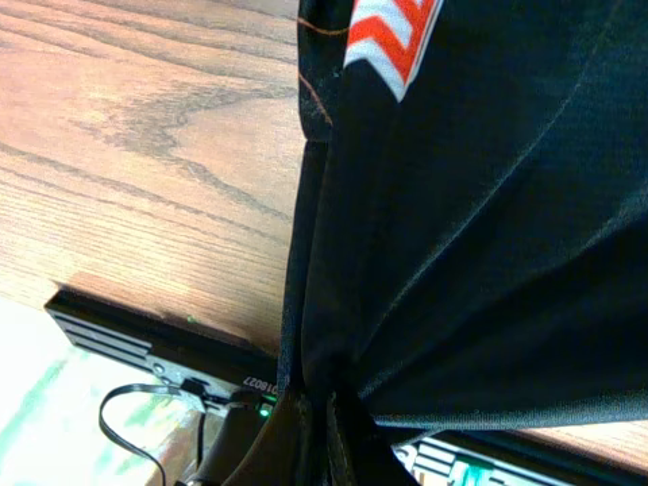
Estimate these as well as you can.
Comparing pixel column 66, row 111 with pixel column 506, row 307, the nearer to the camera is pixel column 506, row 307.
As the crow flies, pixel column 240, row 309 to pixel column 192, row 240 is 0.060 m.
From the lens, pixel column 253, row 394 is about 0.296 m away.
